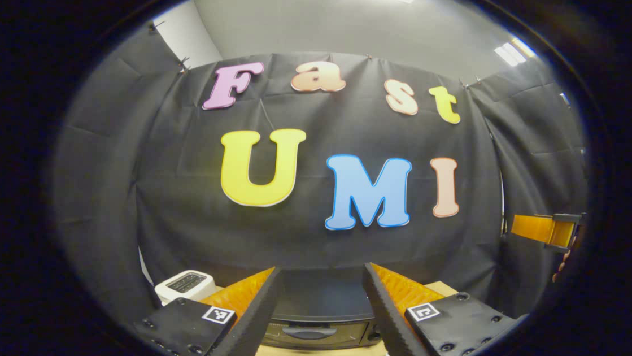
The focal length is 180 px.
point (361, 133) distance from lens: 68.1 centimeters.
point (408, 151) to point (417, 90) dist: 43.7 centimeters.
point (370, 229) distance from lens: 62.5 centimeters.
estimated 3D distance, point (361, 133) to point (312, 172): 26.5 centimeters.
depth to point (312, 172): 64.3 centimeters.
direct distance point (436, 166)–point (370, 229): 43.6 centimeters.
